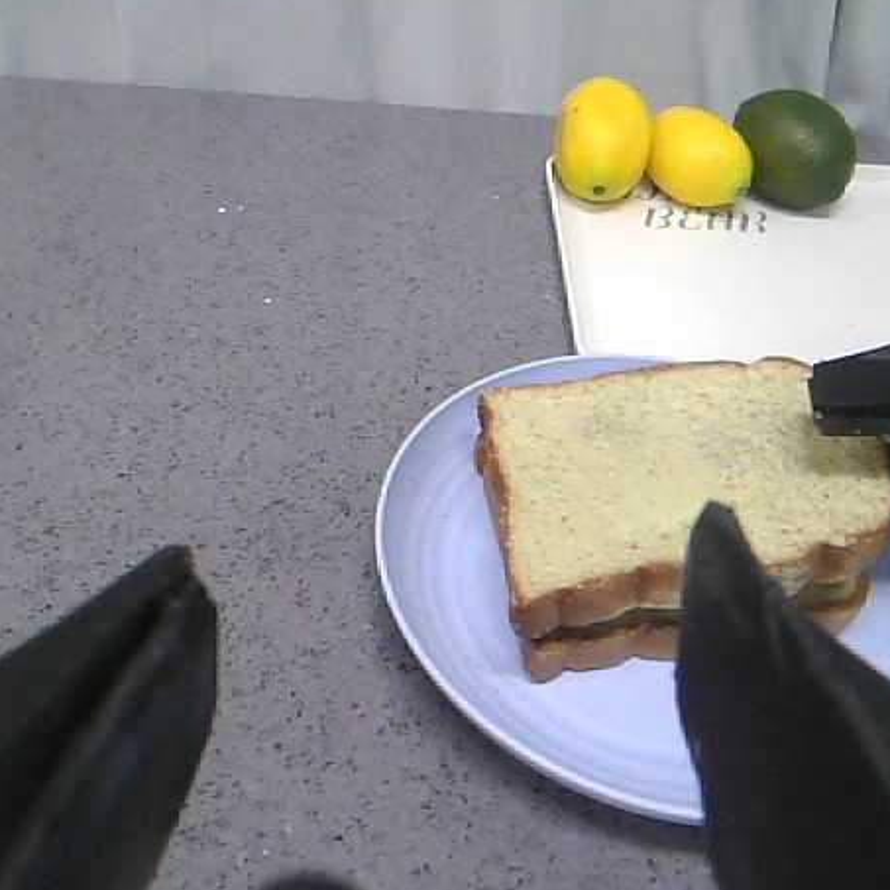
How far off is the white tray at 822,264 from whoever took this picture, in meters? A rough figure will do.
about 0.59 m

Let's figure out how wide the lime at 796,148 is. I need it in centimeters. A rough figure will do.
about 6 cm

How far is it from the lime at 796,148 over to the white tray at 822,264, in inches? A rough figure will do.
about 3 in

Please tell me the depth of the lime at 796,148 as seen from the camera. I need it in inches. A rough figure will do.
about 24 in

